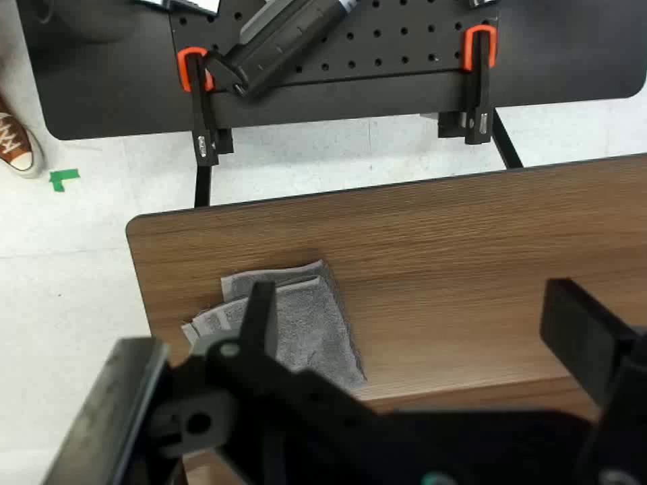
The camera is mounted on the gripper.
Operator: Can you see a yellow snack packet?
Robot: No.
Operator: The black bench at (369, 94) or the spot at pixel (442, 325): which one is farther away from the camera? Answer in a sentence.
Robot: Between the black bench at (369, 94) and the spot at pixel (442, 325), the one lying at greater depth is the spot at pixel (442, 325).
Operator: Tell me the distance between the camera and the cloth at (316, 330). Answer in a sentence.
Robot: The estimated depth of the cloth at (316, 330) from the camera is 567 millimetres.
